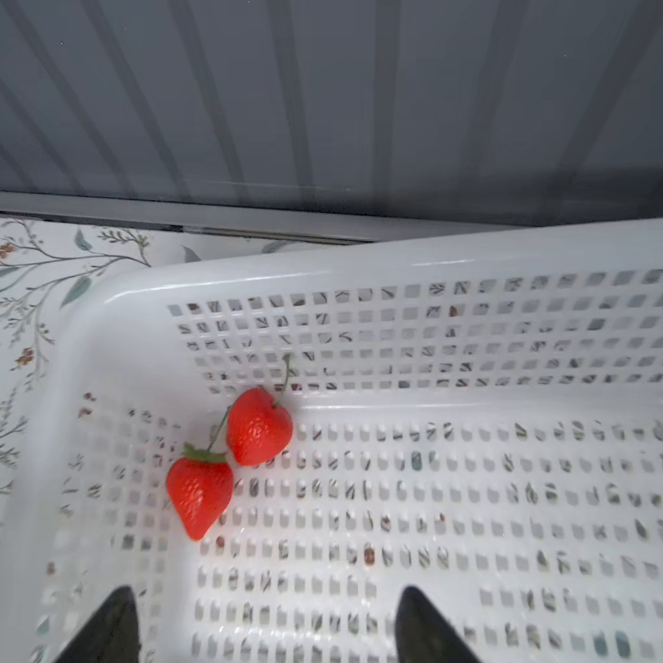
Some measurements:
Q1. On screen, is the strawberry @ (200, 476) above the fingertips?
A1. Yes.

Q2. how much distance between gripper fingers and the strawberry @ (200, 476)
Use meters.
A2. It's 0.149 metres.

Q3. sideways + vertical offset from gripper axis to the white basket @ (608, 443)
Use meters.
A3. Move 0.178 metres to the right and 0.054 metres down.

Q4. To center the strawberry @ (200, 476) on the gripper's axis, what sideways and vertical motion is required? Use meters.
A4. The sideways and vertical offset from the gripper's axis to the strawberry @ (200, 476) is 0.040 metres to the left and 0.071 metres down.

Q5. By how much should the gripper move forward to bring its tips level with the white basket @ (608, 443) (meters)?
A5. Roughly 0.131 metres.

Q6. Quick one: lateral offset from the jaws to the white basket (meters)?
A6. Approximately 0.178 metres to the right.

